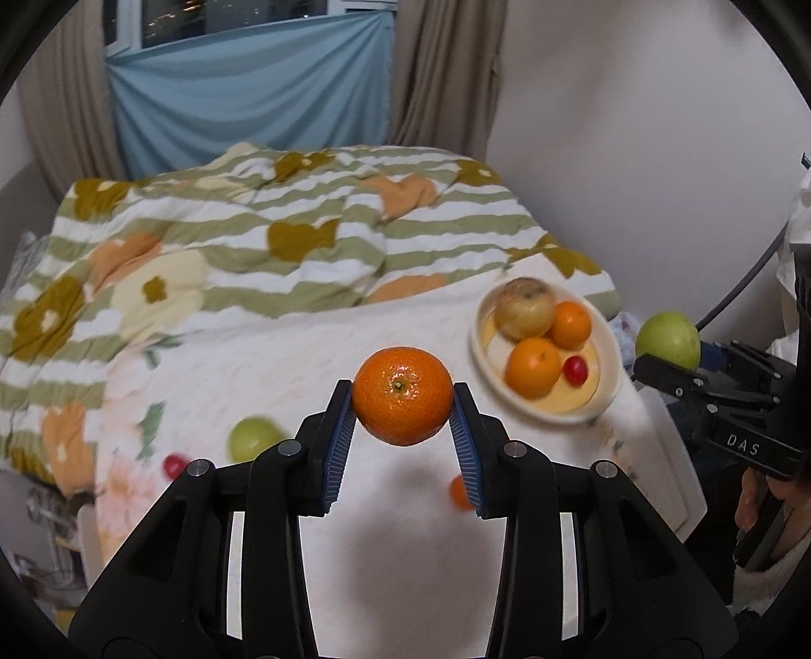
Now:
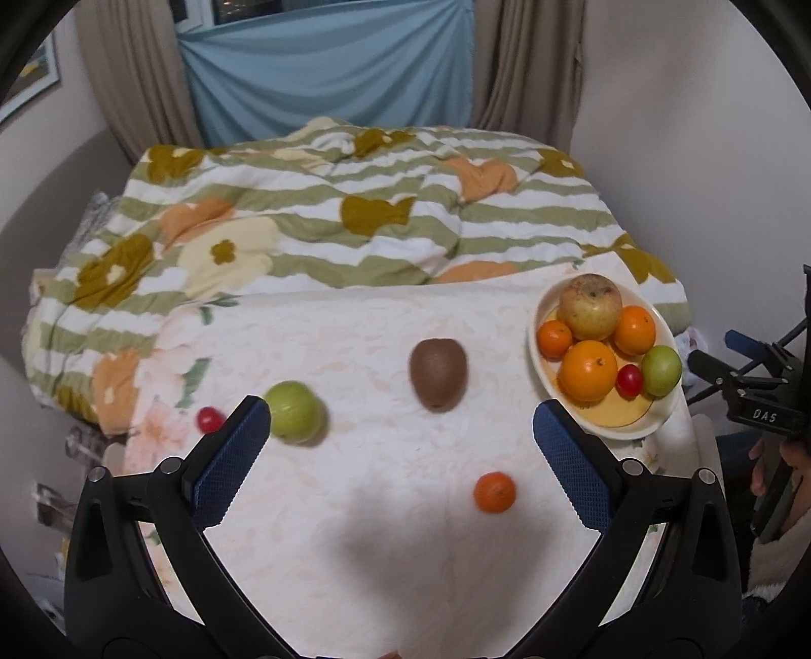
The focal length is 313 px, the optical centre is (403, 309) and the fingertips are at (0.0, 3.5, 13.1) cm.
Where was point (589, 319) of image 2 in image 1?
[527, 319]
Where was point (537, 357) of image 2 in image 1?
[484, 360]
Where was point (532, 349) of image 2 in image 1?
[478, 353]
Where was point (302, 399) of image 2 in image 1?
[268, 432]
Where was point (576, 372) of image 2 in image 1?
[521, 369]
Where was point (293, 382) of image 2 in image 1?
[256, 417]
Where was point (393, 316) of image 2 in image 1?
[339, 338]
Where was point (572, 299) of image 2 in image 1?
[508, 303]
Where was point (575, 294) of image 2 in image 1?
[511, 298]
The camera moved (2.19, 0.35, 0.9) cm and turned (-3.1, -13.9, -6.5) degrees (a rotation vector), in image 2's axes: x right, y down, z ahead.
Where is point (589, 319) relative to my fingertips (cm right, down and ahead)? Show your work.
Match in image 1: (527, 319)
Lens distortion: too large to triangulate
Estimated depth ≈ 26.0 cm
Right of the camera ≈ 17.6 cm
Down from the camera ≈ 0.9 cm
Offset = (right, down, depth) − fingertips = (17.6, 0.9, 26.0) − (0.0, 3.5, 13.1) = (17.6, -2.6, 12.9) cm
Between the fingers? no
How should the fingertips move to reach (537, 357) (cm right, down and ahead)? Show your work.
Match in image 1: (484, 360)
Lens distortion: too large to triangulate
Estimated depth ≈ 26.2 cm
Right of the camera ≈ 12.1 cm
Down from the camera ≈ 4.3 cm
Offset = (right, down, depth) − fingertips = (12.1, 4.3, 26.2) − (0.0, 3.5, 13.1) = (12.1, 0.8, 13.1) cm
Between the fingers? no
